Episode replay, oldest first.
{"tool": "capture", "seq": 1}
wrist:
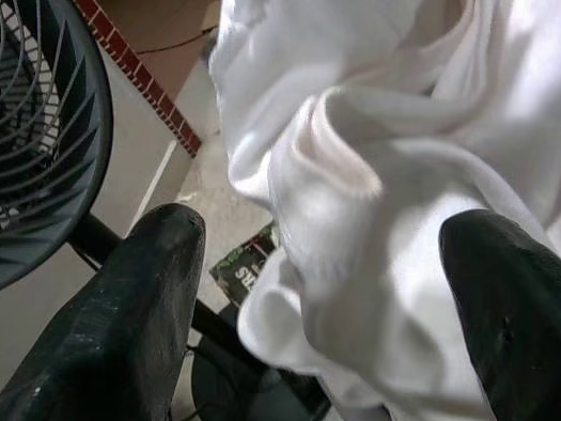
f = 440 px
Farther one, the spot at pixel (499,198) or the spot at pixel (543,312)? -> spot at pixel (499,198)
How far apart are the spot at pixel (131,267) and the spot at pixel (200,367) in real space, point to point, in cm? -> 87.3
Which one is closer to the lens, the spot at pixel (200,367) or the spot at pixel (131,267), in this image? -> spot at pixel (131,267)
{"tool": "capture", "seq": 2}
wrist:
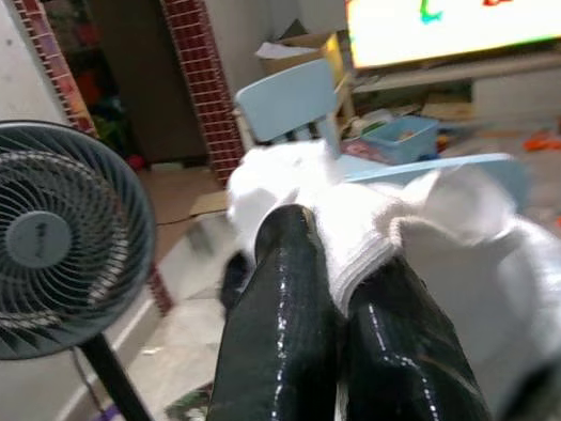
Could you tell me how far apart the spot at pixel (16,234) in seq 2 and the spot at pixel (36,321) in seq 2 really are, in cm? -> 10.7
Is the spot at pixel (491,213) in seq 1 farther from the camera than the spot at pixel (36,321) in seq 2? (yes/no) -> no
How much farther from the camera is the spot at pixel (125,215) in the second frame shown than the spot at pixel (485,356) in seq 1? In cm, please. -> 47.1
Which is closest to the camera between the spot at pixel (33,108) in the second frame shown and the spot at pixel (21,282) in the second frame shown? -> spot at pixel (21,282) in the second frame shown
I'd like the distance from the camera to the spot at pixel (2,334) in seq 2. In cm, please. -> 48.0
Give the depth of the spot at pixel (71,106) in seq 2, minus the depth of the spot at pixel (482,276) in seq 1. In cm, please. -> 108.4
